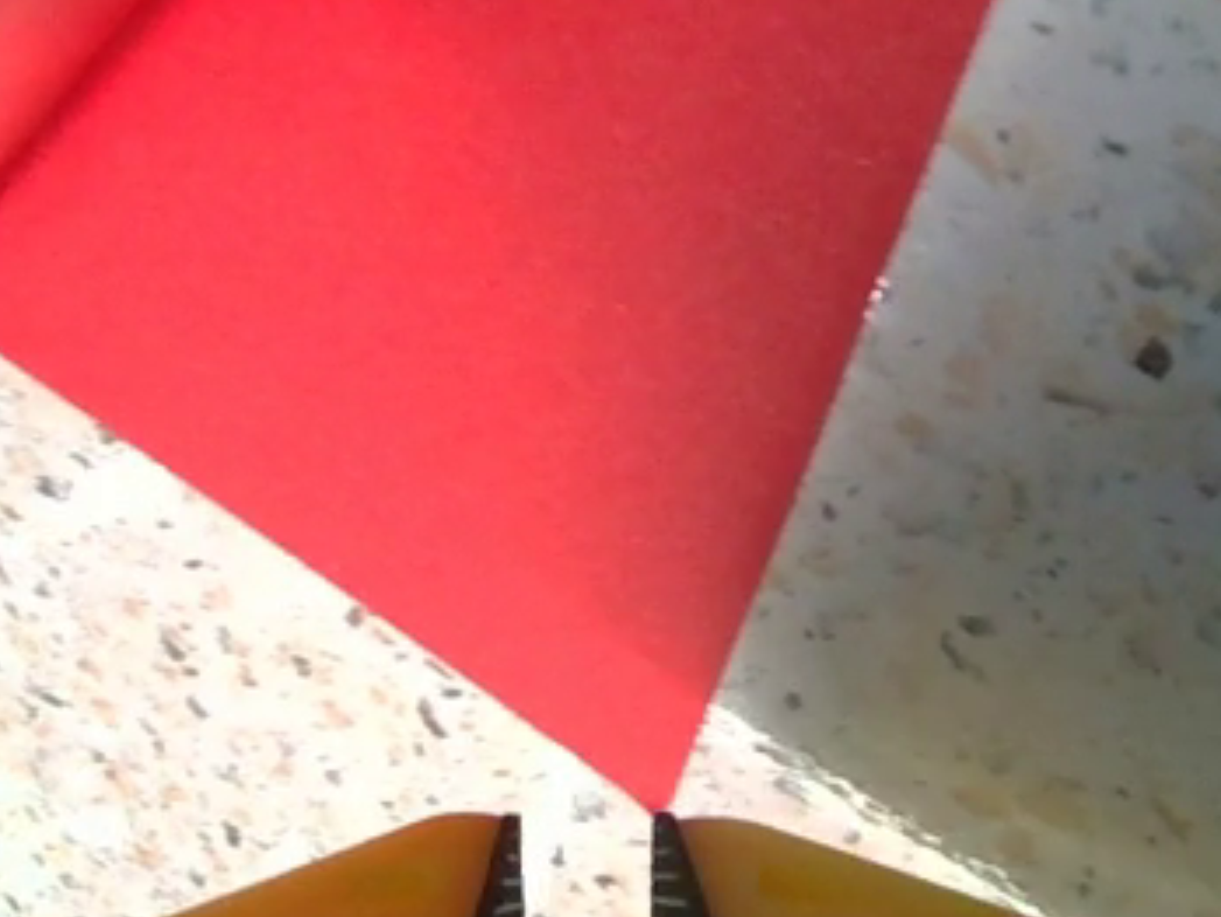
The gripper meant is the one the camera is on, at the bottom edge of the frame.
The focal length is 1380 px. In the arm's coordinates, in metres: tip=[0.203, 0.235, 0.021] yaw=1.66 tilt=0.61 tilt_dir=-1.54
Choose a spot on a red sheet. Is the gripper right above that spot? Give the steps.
Red sheet: at (474, 204)
Where the gripper would land: (716, 744)
Offset right in the picture ≈ -0.022 m
Offset up in the picture ≈ 0.039 m
Picture right, in the arm's axes = (cos(yaw), sin(yaw)) = (cos(1.66), sin(1.66)) = (-0.089, 0.996)
Picture up, in the arm's axes = (-sin(yaw), cos(yaw)) = (-0.996, -0.089)
Move = offset right * picture right + offset up * picture up = -0.022 * (-0.089, 0.996) + 0.039 * (-0.996, -0.089) = (-0.037, -0.025) m
Target = tip + move = (0.203, 0.235) + (-0.037, -0.025) = (0.166, 0.210) m
Length of the move = sqrt((-0.037)^2 + (-0.025)^2) = 0.045 m
Lined up (within 0.02 m)? 0.045 >= 0.02, so no
